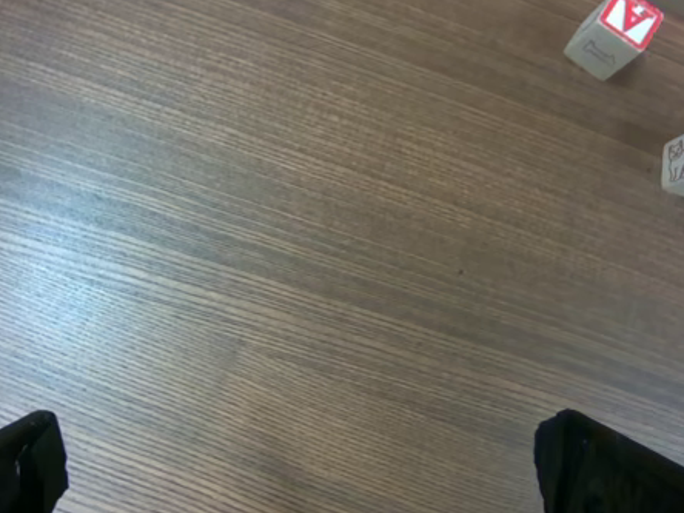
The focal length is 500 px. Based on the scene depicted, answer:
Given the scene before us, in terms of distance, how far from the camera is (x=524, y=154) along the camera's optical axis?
0.286 m

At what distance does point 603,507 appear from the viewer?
8.2cm

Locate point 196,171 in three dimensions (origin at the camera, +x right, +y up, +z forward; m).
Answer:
(-0.074, 0.043, 0.249)

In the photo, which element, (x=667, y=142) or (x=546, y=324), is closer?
(x=546, y=324)

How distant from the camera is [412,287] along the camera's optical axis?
257 mm

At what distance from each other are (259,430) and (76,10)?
237 millimetres

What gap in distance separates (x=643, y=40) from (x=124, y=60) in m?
0.278

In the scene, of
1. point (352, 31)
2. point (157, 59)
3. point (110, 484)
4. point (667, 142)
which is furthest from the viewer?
point (667, 142)

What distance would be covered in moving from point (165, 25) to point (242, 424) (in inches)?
8.31

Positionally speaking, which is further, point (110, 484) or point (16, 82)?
point (16, 82)

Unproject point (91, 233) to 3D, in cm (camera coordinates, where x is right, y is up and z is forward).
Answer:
(-12.1, 1.1, 23.3)

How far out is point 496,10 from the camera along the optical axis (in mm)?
303

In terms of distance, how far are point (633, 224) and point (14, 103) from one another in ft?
1.101

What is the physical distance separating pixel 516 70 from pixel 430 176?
0.289ft

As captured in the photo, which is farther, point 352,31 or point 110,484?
point 352,31

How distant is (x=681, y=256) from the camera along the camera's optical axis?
0.951 feet

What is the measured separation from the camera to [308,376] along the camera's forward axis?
0.781 feet

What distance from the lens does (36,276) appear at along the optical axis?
0.224 meters

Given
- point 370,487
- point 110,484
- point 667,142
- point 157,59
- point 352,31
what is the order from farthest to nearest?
point 667,142, point 352,31, point 157,59, point 370,487, point 110,484

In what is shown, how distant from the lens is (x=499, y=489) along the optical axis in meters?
0.243

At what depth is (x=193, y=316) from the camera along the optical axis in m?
0.234

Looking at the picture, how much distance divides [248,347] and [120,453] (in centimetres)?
7.3

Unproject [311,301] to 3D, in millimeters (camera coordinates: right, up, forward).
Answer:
(-15, -22, 246)
